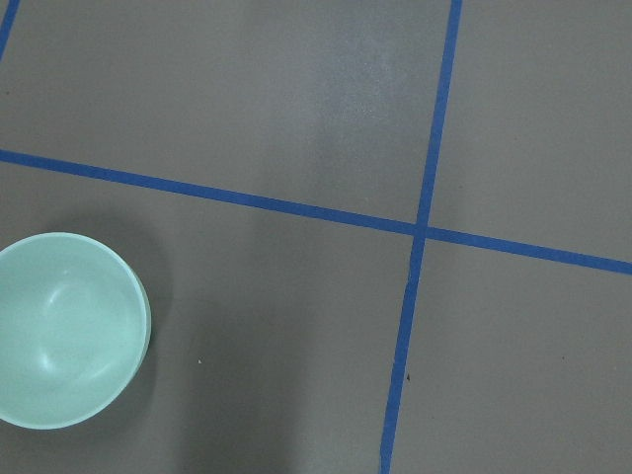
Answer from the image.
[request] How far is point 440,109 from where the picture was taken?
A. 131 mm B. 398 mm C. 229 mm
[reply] B
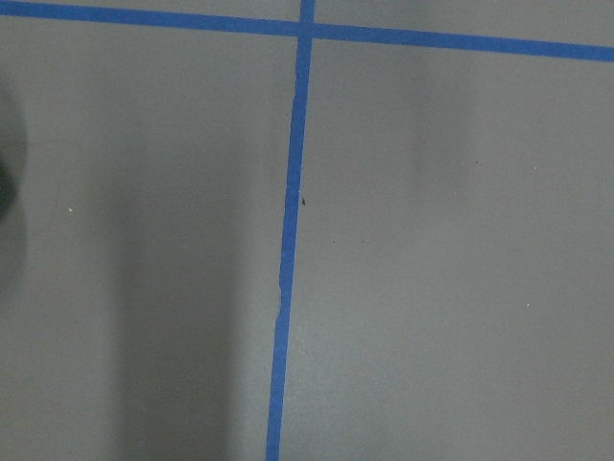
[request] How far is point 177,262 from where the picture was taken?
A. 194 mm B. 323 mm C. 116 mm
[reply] B
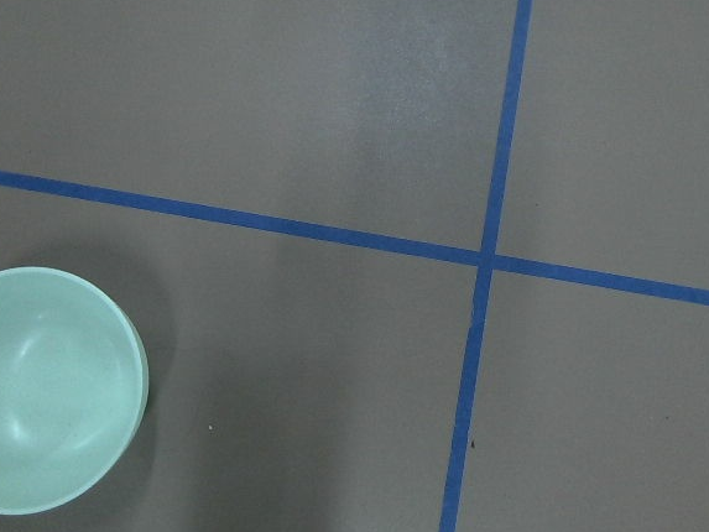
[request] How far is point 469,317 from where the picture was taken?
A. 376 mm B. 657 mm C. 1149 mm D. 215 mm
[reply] A
